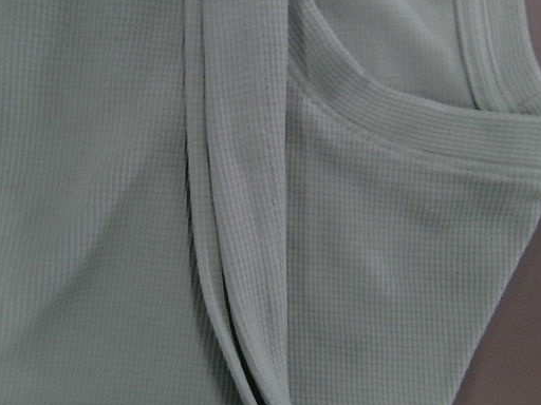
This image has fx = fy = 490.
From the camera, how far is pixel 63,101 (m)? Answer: 0.17
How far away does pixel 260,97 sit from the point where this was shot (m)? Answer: 0.18
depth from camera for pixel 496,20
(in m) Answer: 0.18
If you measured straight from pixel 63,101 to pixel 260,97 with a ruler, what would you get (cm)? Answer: 7
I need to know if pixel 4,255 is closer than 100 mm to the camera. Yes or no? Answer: no
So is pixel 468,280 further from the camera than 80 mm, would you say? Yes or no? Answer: yes
